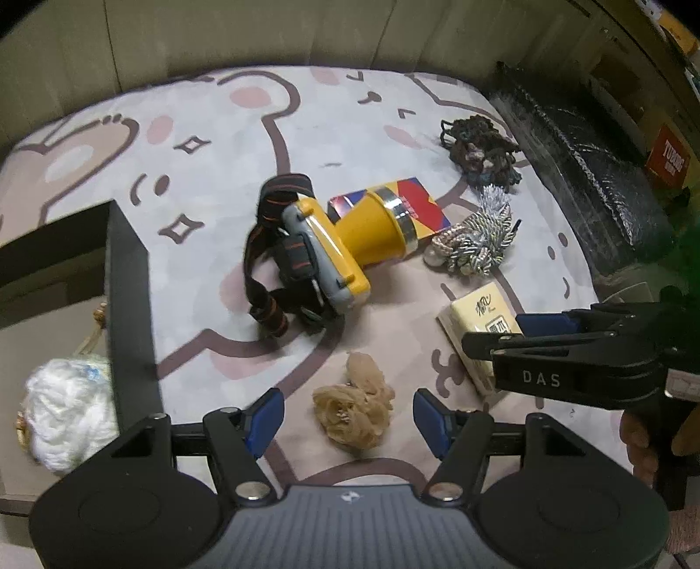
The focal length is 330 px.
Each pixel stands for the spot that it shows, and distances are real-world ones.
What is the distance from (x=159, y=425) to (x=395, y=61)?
1.672ft

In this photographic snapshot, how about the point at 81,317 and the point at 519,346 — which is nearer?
the point at 519,346

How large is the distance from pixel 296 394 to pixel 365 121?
29.0cm

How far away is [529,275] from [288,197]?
9.54 inches

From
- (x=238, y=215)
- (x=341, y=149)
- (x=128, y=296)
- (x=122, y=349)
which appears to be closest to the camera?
(x=122, y=349)

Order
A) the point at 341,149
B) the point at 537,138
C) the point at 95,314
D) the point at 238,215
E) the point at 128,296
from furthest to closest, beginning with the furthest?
the point at 537,138
the point at 341,149
the point at 238,215
the point at 95,314
the point at 128,296

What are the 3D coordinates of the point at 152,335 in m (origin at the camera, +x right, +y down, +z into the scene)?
(-0.134, 0.010, 0.195)

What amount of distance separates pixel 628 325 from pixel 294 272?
0.651ft

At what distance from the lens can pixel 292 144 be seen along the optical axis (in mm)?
275

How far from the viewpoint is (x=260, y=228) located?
21.1 cm

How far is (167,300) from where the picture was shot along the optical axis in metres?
0.206

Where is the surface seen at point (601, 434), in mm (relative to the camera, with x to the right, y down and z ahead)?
(273, 123, 260)

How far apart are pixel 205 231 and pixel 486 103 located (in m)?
0.457

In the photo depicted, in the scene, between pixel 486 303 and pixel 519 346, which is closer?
pixel 519 346

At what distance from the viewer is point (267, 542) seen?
46mm

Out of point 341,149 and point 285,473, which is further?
point 341,149

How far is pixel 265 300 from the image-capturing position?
18.3cm

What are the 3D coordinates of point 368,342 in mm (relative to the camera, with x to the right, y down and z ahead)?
(13, 15, 230)

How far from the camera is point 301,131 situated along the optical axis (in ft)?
0.933

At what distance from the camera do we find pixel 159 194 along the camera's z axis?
0.230 m

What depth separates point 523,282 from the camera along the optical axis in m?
0.288

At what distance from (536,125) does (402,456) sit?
1.471 feet

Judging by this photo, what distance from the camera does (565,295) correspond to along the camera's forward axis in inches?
11.92
